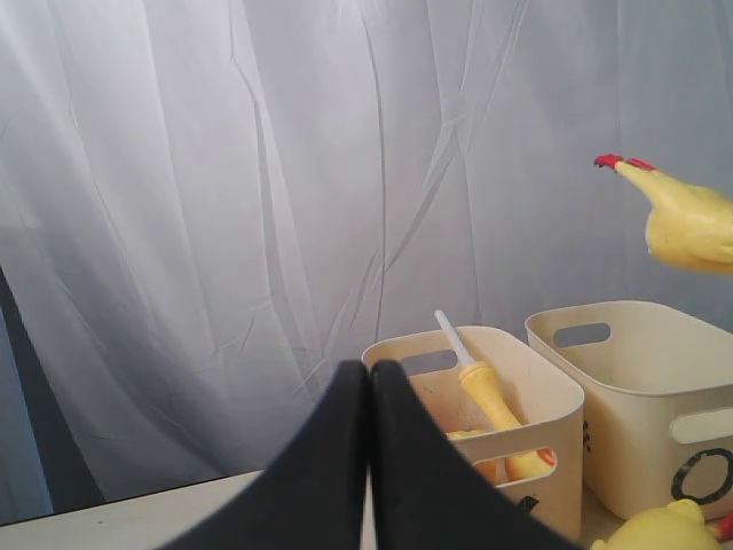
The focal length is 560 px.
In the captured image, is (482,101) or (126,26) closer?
(126,26)

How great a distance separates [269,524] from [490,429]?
700 millimetres

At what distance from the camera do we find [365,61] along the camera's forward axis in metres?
0.794

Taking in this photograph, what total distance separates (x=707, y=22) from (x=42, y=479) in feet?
4.350

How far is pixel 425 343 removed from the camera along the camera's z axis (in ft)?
2.323

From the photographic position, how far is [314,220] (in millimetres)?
825

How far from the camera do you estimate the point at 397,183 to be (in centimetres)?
83.3

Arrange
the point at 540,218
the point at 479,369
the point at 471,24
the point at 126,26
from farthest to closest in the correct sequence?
the point at 540,218 → the point at 471,24 → the point at 126,26 → the point at 479,369

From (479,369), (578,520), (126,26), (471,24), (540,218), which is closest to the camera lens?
(578,520)

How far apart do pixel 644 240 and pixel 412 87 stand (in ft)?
1.451

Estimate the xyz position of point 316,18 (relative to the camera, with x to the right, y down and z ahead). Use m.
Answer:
(-0.067, -0.314, 0.773)

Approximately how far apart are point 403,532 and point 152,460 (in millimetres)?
1059

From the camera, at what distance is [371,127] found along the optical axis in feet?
2.664

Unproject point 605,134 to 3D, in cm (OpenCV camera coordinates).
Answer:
(36.3, -17.4, 86.1)

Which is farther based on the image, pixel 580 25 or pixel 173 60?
pixel 580 25

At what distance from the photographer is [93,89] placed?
74.8 cm

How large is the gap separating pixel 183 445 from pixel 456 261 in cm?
56.6

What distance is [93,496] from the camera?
1016 millimetres

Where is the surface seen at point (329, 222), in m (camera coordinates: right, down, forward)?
(-0.053, -0.039, 0.829)

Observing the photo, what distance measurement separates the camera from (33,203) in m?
0.793

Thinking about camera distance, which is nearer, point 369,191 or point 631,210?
point 369,191

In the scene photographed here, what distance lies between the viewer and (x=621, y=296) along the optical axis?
916 millimetres

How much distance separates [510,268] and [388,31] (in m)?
0.397
